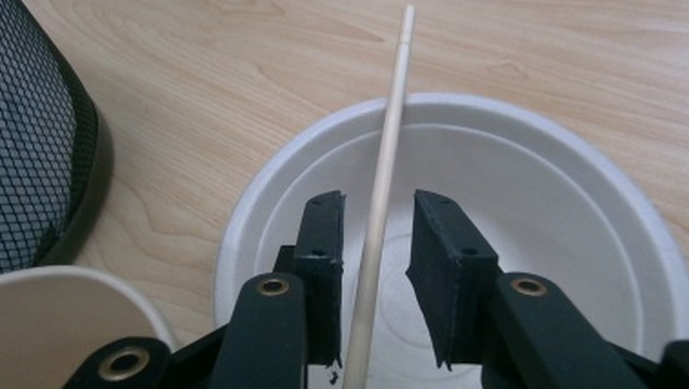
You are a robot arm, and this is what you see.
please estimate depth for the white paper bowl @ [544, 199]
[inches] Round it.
6
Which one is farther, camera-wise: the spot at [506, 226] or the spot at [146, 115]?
spot at [146, 115]
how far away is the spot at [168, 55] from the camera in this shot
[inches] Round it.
10
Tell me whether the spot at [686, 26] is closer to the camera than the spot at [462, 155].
no
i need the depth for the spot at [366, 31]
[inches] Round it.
10
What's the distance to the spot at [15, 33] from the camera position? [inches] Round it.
6
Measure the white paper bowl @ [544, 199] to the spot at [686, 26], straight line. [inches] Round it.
7
